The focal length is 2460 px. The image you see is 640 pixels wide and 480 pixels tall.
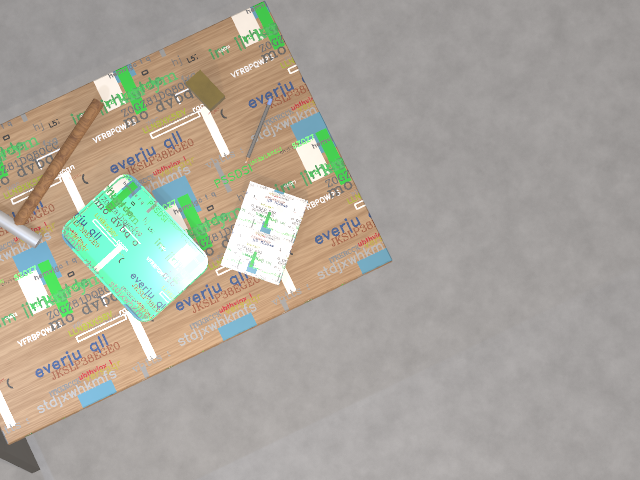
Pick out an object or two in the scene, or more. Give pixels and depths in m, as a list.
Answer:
- book [264,233]: 4.841 m
- pencil [259,129]: 4.876 m

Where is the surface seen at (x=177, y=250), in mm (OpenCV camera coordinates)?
(-281, 21, 4843)

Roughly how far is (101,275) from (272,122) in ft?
1.492

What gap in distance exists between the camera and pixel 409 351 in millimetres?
5495

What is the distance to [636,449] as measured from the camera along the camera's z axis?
546.8 centimetres

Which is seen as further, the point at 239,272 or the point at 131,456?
the point at 131,456

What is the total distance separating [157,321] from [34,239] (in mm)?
290

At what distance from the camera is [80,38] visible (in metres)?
5.592

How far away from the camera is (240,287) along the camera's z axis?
483.7 centimetres

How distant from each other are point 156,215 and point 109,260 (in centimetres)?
12.8

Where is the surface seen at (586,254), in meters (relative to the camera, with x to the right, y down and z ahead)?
(0.599, 0.033, 5.530)

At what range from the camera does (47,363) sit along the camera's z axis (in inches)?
189.44

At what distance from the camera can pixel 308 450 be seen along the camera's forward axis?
5.461 meters

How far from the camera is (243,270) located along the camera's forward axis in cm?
483.0

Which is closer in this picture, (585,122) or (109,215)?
(109,215)

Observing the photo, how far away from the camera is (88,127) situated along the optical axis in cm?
486.4

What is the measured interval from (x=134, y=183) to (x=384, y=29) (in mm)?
972

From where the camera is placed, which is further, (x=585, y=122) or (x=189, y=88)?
(x=585, y=122)
